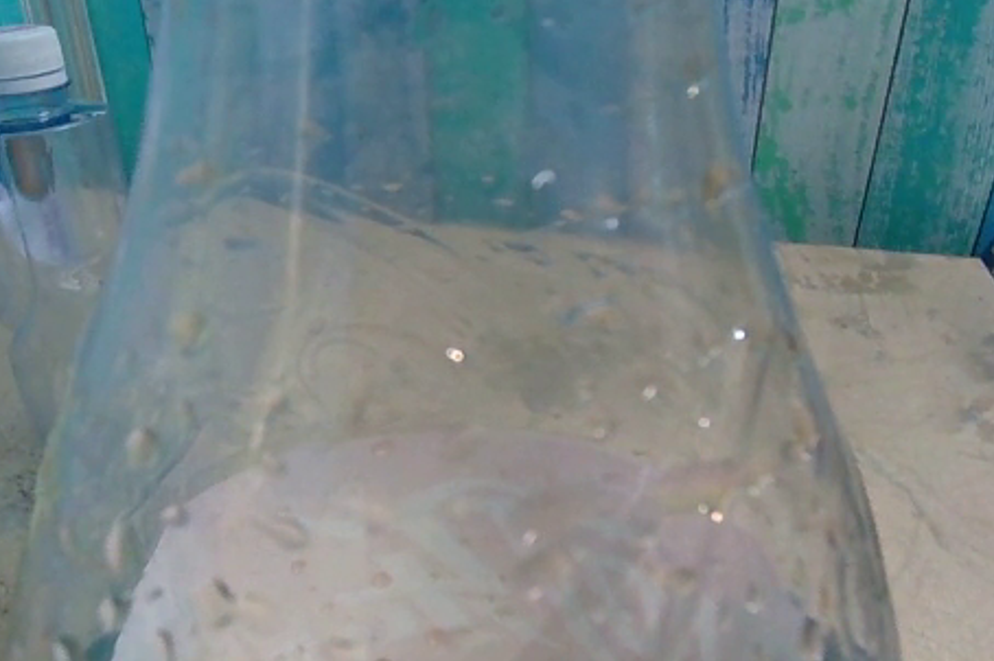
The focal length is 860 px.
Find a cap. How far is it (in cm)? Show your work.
Pixel: (14, 58)
Edge pixels: (7, 28), (14, 93)
Size in pixels = sqrt((14 - 7)**2 + (93 - 28)**2) = 65 px
Real size ~ 2.1 cm
Distance from the camera = focal length * real size / size in pixels = 860 * 2.1 / 65 = 27.8 cm
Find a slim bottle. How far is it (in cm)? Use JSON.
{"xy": [33, 154], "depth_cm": 29.0}
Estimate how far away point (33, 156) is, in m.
0.29
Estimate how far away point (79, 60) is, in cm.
70.5
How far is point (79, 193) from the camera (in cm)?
30.4
